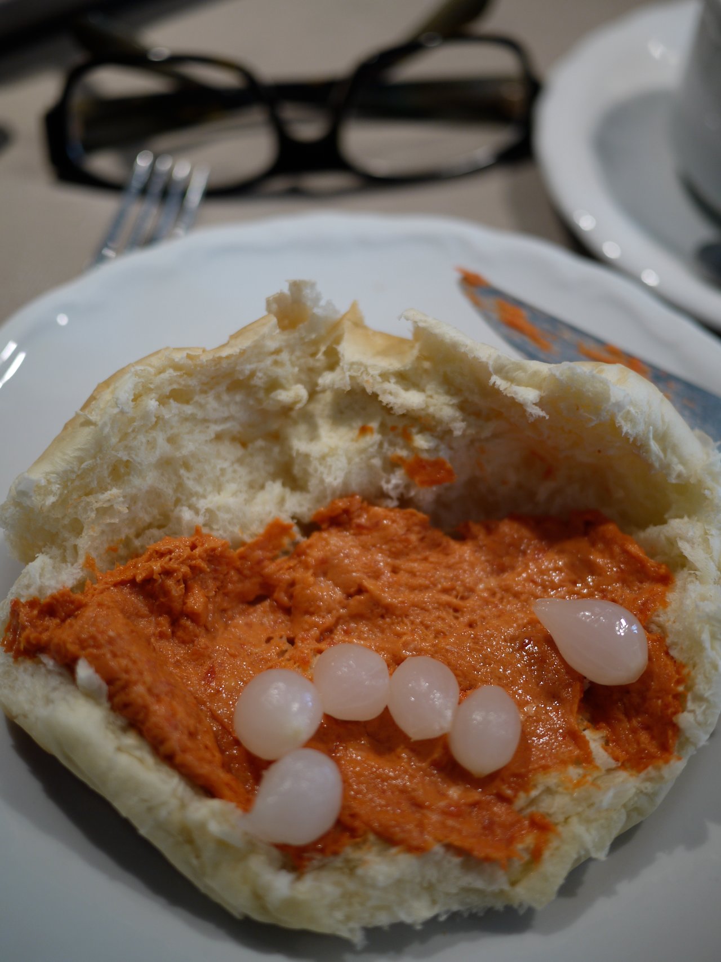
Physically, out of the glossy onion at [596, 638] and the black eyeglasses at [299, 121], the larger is the black eyeglasses.
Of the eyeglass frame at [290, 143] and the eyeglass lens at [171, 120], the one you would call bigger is the eyeglass frame.
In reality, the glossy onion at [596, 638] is 13 mm wide.
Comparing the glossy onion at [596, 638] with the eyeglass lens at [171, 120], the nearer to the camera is the glossy onion.
